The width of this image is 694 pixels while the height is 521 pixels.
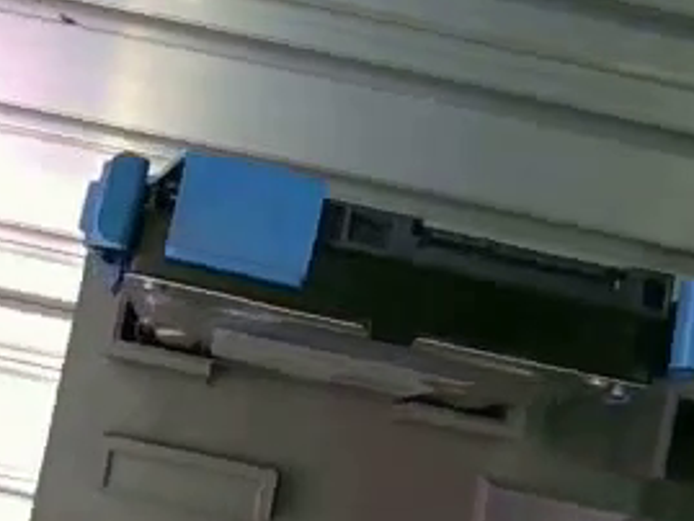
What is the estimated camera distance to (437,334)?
19.3cm

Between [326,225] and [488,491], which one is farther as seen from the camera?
[488,491]

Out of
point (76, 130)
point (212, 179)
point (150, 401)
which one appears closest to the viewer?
point (212, 179)

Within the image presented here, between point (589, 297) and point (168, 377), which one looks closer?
point (589, 297)

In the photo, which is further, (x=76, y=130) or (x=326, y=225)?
(x=76, y=130)

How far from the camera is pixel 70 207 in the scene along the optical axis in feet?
1.111

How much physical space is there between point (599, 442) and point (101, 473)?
0.529 feet

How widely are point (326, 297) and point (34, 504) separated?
17.3 centimetres

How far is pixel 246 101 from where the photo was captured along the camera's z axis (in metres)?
0.354

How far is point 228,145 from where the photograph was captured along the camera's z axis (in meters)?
0.350

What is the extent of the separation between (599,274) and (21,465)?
0.208 meters

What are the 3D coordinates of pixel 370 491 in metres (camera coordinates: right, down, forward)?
(0.007, 0.075, 0.331)

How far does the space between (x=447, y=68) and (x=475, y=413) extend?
0.387 ft

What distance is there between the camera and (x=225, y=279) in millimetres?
187

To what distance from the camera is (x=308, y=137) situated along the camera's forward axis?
0.355m

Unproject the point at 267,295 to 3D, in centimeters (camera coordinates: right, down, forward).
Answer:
(-1.5, 0.6, 18.8)

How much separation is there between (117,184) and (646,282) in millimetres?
99

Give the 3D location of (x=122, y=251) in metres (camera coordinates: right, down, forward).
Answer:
(-0.041, -0.002, 0.184)

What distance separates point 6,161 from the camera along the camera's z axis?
338 millimetres

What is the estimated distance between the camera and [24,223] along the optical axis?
336 millimetres

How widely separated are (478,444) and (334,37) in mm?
146

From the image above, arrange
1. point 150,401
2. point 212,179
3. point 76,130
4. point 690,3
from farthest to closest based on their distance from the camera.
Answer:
point 690,3 → point 76,130 → point 150,401 → point 212,179

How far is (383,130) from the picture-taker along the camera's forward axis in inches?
14.11
